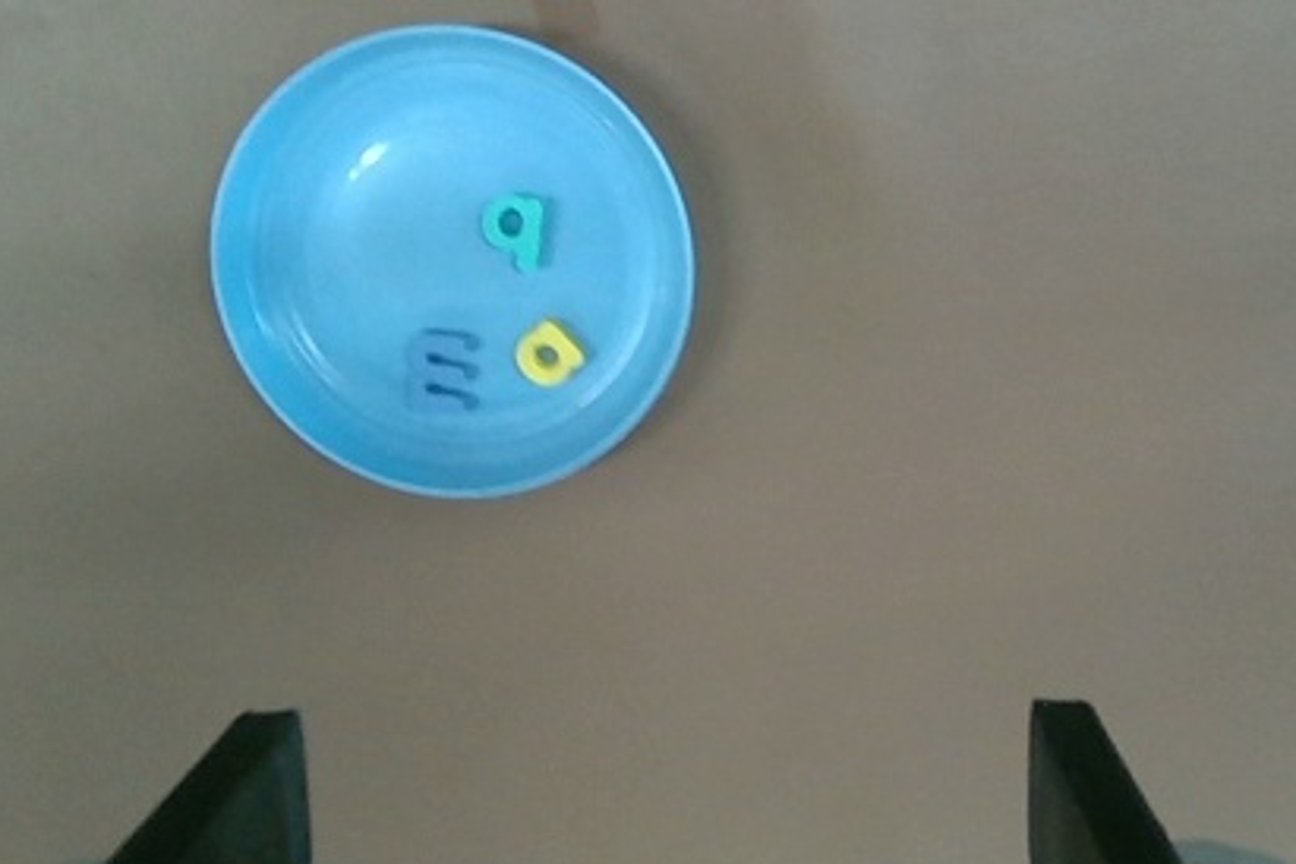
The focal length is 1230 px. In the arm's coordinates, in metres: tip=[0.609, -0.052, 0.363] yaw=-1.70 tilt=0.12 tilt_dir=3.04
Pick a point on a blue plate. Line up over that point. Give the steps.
Blue plate: at (449, 238)
Going straight down, the gripper lands at: (723, 234)
Gap right in the picture ~ -0.117 m
Gap up in the picture ~ 0.002 m
Picture right, in the arm's axes = (cos(yaw), sin(yaw)) = (cos(-1.70), sin(-1.70)) = (-0.129, -0.992)
Picture up, in the arm's axes = (-sin(yaw), cos(yaw)) = (0.992, -0.129)
Move = gap right * picture right + gap up * picture up = -0.117 * (-0.129, -0.992) + 0.002 * (0.992, -0.129) = (0.017, 0.116) m
New position = tip + move = (0.609, -0.052) + (0.017, 0.116) = (0.626, 0.064) m
Length of the move = sqrt(0.017**2 + 0.116**2) = 0.117 m
Lined up to begin with (within 0.02 m)? 0.117 >= 0.02, so no
